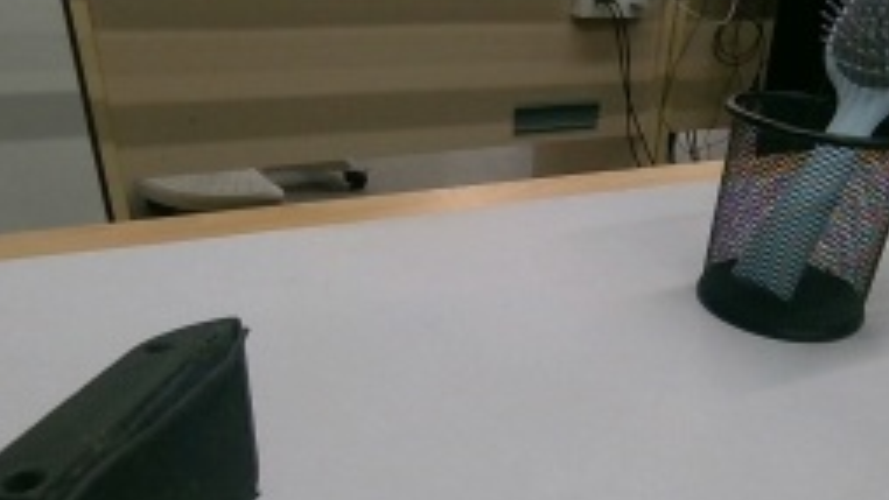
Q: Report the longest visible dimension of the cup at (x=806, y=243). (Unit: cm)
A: roughly 12.1 cm
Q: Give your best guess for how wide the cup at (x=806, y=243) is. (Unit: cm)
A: roughly 7.4 cm
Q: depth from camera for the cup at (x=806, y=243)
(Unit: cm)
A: roughly 33.9 cm
